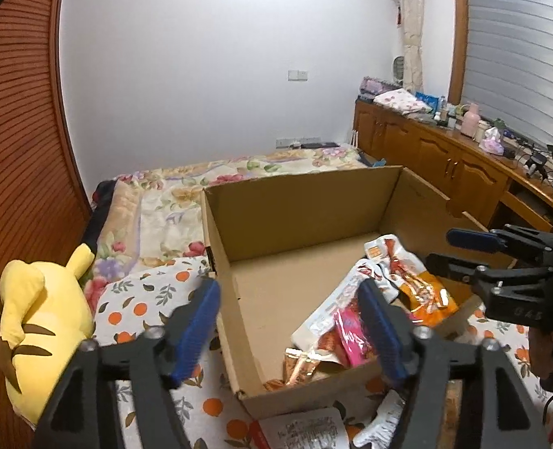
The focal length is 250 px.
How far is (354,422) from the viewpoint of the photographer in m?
0.181

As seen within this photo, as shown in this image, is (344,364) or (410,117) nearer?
(344,364)

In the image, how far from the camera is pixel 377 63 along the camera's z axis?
6.133 feet

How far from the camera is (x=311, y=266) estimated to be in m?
0.359

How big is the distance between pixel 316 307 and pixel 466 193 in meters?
1.429

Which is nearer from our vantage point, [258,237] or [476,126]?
[258,237]

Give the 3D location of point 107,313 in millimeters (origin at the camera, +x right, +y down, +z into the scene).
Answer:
(-235, 124, 272)

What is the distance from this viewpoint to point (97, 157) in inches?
64.85

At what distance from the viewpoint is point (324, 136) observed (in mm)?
2234

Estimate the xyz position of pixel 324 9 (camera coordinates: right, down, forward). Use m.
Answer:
(0.365, -1.771, 1.470)

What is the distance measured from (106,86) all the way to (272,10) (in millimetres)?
1396

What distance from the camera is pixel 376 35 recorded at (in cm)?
168.5

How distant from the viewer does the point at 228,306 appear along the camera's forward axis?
0.677 ft

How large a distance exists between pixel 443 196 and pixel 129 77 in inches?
79.84

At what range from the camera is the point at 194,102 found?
67.04 inches

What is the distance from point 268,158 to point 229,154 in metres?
0.812

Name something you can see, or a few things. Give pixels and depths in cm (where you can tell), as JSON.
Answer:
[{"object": "orange-print sheet", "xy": [141, 306], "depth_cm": 29.1}, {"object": "open cardboard box", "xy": [292, 208], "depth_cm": 34.3}, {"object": "wooden cabinet", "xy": [435, 155], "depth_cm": 136.4}, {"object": "yellow plush toy", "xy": [43, 322]}, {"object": "brown snack", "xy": [300, 367], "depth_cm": 22.4}, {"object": "orange pack", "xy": [427, 297], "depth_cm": 28.4}]

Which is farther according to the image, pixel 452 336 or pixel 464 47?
pixel 464 47
